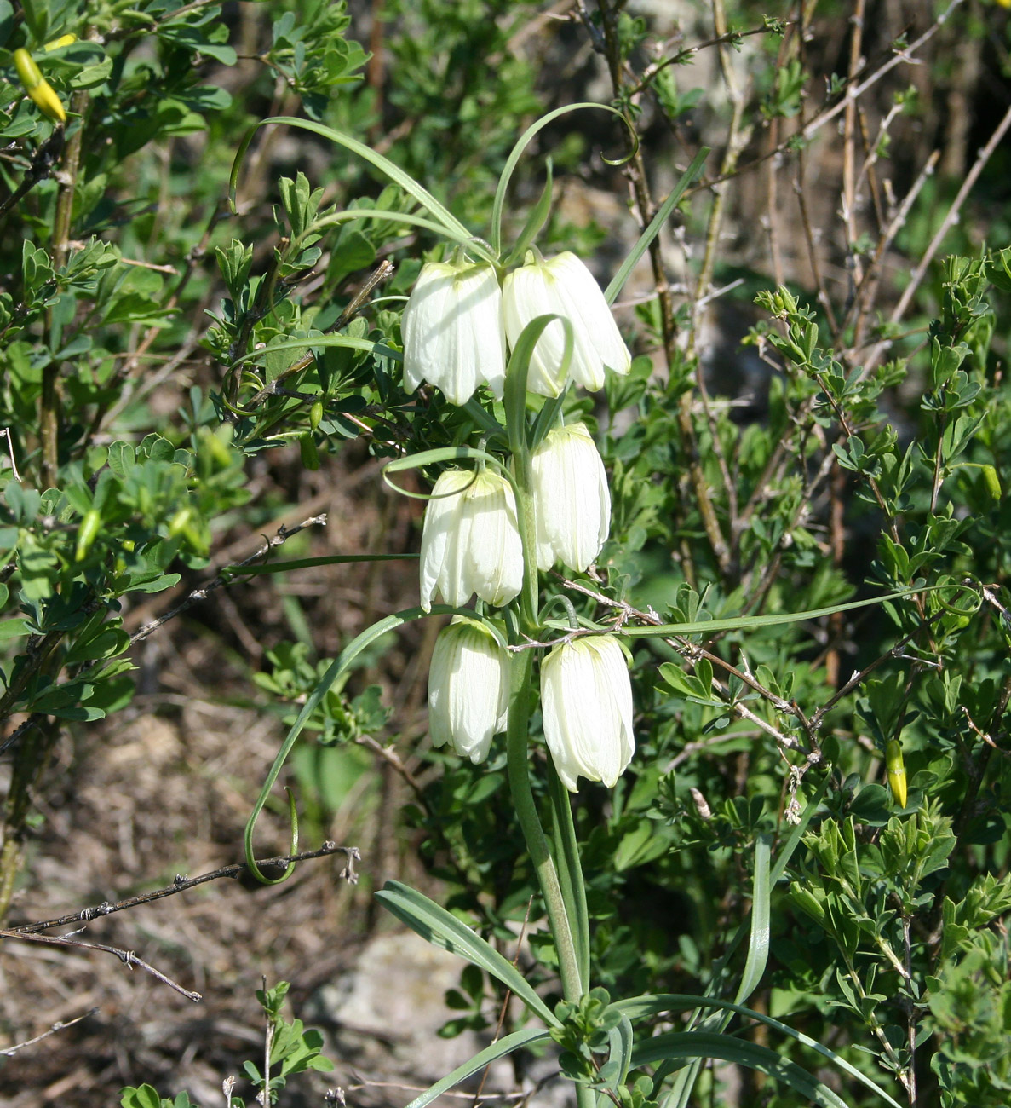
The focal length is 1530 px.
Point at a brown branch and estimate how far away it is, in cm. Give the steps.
Pixel: (189, 882)
Opposite edges: (0, 931), (355, 849)
Apparent span = √((355 − 0)² + (931 − 849)²) = 364 px
True span ≈ 11.7 cm
Distance from the camera = focal length × true span ÷ apparent span = 1530 × 11.7 ÷ 364 = 49.2 cm
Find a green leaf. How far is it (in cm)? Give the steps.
Pixel: (460, 941)
Opposite edges: (384, 885), (557, 1020)
Apparent span = √((557 − 384)² + (1020 − 885)²) = 219 px
True span ≈ 6.7 cm
Distance from the camera = focal length × true span ÷ apparent span = 1530 × 6.7 ÷ 219 = 46.8 cm
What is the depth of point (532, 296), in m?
0.42
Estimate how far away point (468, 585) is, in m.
0.43
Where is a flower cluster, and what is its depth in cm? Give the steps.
Pixel: (486, 510)
Opposite edges: (491, 266), (566, 785)
Apparent span = √((566 − 491)² + (785 − 266)²) = 524 px
True span ≈ 14.8 cm
Distance from the camera = focal length × true span ÷ apparent span = 1530 × 14.8 ÷ 524 = 43.2 cm
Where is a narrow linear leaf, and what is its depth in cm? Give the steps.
Pixel: (768, 619)
Opposite edges: (612, 631), (965, 585)
Apparent span = √((965 − 612)² + (631 − 585)²) = 356 px
True span ≈ 10.1 cm
Distance from the camera = focal length × true span ÷ apparent span = 1530 × 10.1 ÷ 356 = 43.4 cm
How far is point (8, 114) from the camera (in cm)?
49.6
